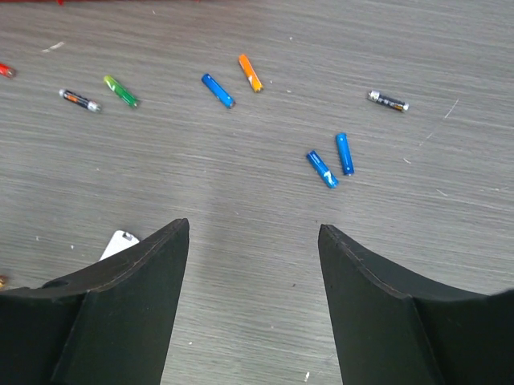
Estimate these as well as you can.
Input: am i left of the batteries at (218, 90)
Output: No.
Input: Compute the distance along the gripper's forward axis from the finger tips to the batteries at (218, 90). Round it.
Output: 8 inches.
